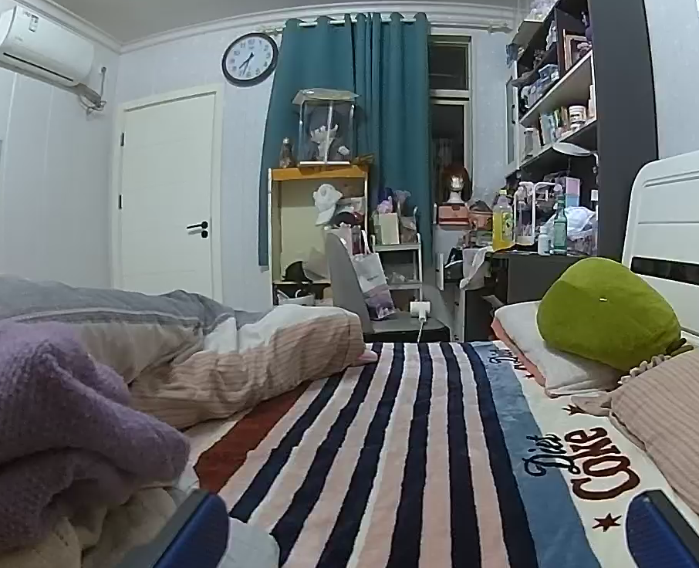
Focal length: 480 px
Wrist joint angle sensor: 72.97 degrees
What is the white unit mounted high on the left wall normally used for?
It is an air conditioner, used for cooling or heating the room.
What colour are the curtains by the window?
Teal
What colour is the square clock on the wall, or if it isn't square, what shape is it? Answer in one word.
Round
Which of the striped blanket seen at column 417, row 530 and point column 376, row 220 is at the front, depth-wise?
The striped blanket seen at column 417, row 530.
Of point column 51, row 254 and the green plush seen at column 609, row 314, is the latter farther from the camera?
No.
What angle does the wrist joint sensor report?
The wrist joint sensor reports 72.97 degrees.
closer one? point column 106, row 197 / point column 285, row 345
Point column 285, row 345.
Say whether point column 273, row 370 sits closer to the lens than point column 547, row 117 does.
Yes.
